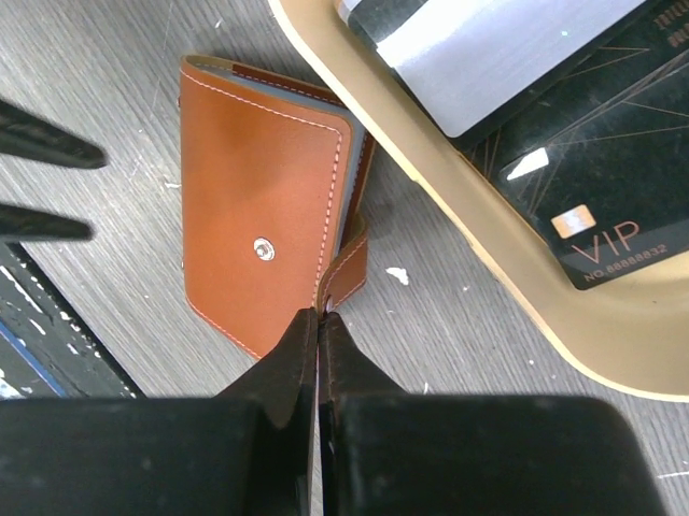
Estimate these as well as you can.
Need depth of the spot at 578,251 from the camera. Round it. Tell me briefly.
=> 16 centimetres.
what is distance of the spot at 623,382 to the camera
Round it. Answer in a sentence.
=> The depth is 14 centimetres.
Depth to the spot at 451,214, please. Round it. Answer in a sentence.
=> I'd estimate 13 centimetres.
